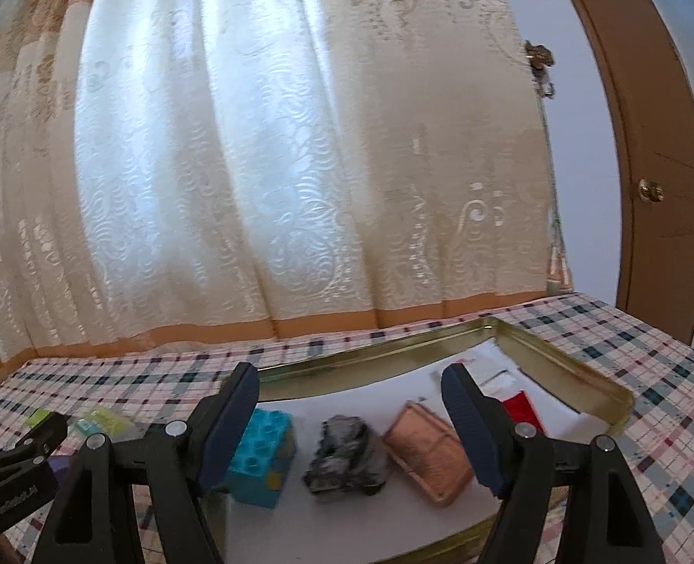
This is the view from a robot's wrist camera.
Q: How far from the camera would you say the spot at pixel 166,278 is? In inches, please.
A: roughly 16.2 inches
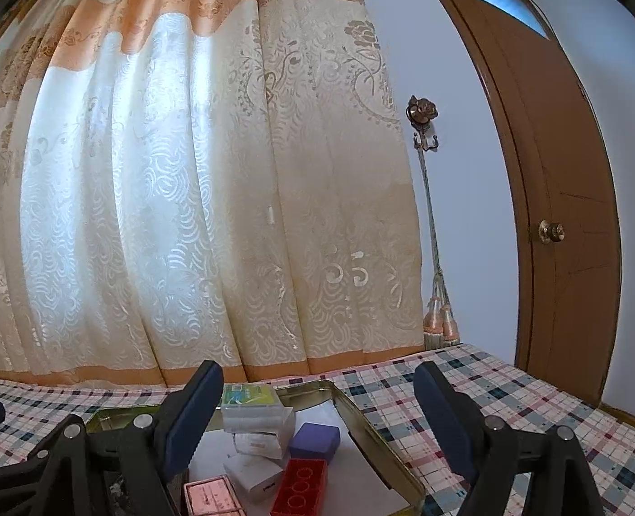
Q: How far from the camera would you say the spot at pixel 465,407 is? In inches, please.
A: roughly 2.7 inches
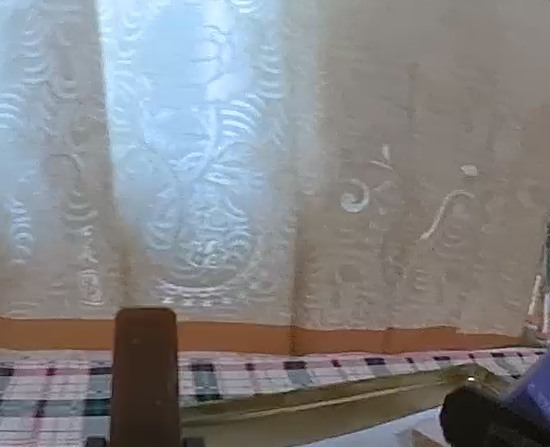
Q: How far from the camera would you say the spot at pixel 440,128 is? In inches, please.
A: roughly 17.4 inches
